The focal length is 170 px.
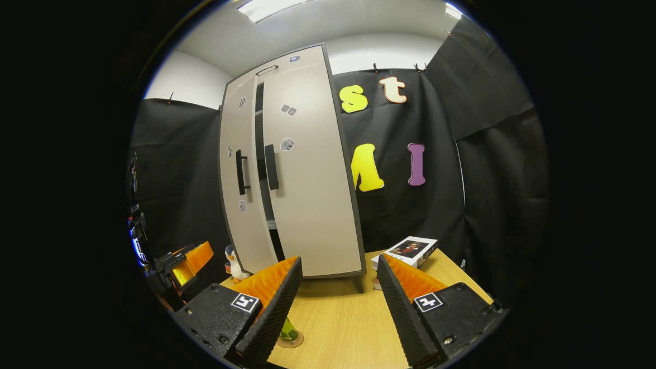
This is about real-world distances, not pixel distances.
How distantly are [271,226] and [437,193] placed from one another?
0.945 meters

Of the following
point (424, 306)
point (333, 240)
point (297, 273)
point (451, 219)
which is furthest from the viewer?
point (451, 219)

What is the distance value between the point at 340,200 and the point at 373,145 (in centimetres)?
63.9

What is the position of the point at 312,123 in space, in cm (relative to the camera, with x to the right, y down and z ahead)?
(-4.5, -19.2, 43.9)

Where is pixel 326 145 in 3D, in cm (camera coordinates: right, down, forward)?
(-0.5, -11.6, 43.7)

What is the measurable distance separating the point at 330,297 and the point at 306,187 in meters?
0.427

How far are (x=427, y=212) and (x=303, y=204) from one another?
2.707ft

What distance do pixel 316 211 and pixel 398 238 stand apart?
731mm

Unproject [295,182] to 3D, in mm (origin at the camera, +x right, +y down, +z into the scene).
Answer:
(-85, -6, 441)

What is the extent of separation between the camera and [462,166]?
820mm

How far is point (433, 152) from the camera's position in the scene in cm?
87.8

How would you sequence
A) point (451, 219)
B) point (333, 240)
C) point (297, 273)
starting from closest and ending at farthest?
point (297, 273), point (333, 240), point (451, 219)

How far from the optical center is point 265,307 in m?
0.064

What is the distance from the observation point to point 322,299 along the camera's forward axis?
1.447ft

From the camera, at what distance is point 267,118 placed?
0.452m

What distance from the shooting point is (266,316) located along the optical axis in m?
0.055

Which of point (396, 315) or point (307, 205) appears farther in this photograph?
point (307, 205)

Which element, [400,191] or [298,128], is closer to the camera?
[298,128]

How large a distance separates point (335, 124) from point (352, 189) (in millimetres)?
207

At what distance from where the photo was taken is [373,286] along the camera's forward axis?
0.480m

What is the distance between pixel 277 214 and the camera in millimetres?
446

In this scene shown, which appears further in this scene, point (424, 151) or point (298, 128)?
point (424, 151)

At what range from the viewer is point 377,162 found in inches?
36.99
